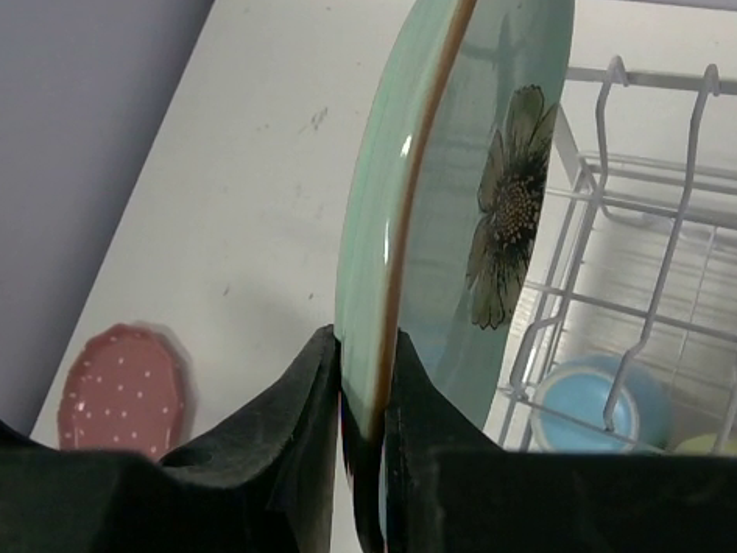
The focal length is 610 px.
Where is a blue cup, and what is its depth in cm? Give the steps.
Location: (575, 390)
Edge pixels: (536, 403), (670, 403)
Span in the image = 670 - 536 = 134 px
True span ~ 7.9 cm
Depth = focal length * true span / span in the image = 610 * 7.9 / 134 = 36.0 cm
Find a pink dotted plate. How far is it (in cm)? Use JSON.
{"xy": [120, 402], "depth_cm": 70.7}
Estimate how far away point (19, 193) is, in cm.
72.3
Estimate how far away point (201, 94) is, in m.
0.78
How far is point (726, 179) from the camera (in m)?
0.46
